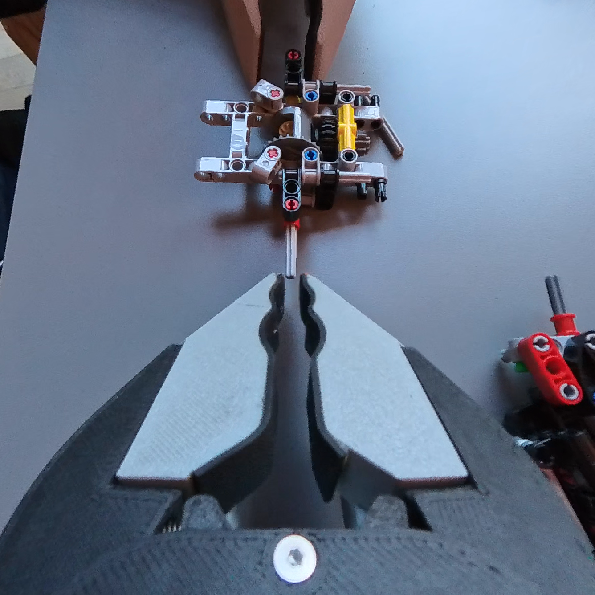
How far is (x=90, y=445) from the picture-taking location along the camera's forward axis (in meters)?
0.068

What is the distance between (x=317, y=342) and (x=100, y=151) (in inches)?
7.10

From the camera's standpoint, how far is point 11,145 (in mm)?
370

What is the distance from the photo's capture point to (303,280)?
0.422ft

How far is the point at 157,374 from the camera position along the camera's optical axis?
8.5 cm

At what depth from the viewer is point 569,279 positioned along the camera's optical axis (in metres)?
0.148

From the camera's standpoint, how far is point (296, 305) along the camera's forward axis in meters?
0.160

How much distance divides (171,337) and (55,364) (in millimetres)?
58

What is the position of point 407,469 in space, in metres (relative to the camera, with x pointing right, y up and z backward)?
(0.020, -0.032, -0.065)

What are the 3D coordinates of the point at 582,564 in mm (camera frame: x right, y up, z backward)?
(42, -40, -52)

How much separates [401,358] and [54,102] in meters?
0.257

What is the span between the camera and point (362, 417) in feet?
0.244

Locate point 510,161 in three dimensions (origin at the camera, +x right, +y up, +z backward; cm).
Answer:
(9.8, 6.1, -16.9)

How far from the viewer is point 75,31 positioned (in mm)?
243

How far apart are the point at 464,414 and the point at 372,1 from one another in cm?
23.9

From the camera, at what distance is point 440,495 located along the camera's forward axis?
6.0 cm
